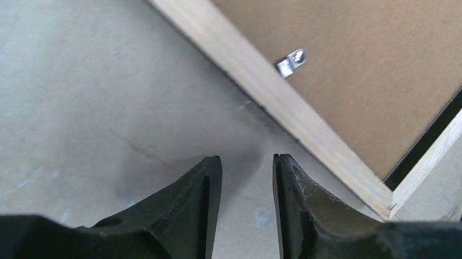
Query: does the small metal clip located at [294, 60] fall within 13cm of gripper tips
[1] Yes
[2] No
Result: 1
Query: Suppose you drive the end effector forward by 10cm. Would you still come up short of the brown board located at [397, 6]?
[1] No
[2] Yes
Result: 1
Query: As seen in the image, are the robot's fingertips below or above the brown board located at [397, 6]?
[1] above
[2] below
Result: 2
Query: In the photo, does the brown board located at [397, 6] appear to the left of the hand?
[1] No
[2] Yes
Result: 1
